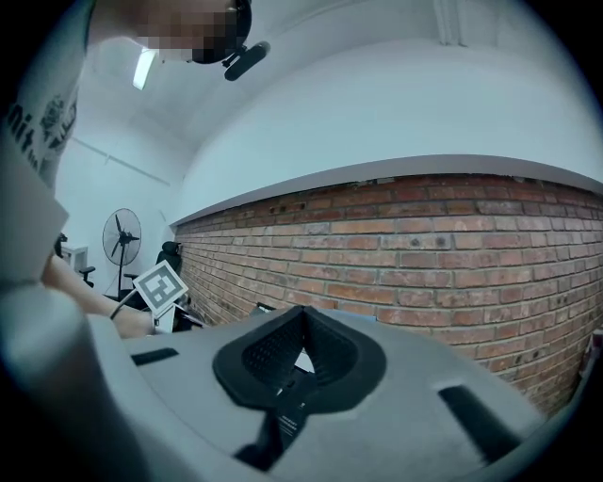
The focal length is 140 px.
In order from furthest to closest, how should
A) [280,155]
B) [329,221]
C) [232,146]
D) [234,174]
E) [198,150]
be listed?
[198,150] → [232,146] → [234,174] → [280,155] → [329,221]

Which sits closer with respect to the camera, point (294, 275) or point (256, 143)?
point (294, 275)

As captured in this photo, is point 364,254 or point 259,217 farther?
point 259,217

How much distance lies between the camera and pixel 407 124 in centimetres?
33.8

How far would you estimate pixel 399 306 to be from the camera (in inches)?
14.30

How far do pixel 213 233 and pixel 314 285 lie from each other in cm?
98.2

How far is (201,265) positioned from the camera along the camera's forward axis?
1.075m

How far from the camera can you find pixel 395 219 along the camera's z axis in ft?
1.429

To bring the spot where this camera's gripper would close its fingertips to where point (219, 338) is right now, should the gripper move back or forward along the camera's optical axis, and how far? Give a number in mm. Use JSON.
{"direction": "back", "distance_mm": 49}

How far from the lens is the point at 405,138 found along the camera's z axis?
1.100 ft

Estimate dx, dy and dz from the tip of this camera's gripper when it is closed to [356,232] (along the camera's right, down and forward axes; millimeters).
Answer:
(205, -75, 391)

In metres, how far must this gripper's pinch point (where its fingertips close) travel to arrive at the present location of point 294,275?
0.492

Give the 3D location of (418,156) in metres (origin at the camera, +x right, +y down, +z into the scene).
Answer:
(0.338, -0.236, 0.310)

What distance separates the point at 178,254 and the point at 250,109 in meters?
1.922

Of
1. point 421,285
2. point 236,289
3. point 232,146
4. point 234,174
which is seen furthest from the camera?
point 232,146

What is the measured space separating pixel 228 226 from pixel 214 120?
2.184 meters

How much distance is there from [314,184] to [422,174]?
0.423 metres

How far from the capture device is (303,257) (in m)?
0.586

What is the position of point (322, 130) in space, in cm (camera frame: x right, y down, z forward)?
(8.8, -46.5, 52.4)

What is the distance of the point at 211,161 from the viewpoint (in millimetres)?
1285

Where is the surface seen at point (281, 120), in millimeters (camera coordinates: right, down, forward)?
(-130, -729, 732)

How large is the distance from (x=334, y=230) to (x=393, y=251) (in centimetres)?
22.9

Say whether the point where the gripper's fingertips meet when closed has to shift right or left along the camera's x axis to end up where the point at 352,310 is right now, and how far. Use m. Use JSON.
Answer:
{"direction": "right", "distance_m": 0.177}

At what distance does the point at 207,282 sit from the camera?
0.953 meters

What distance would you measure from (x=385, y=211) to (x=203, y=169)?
1.830 m

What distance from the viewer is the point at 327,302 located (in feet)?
1.591

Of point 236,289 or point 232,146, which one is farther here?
point 232,146
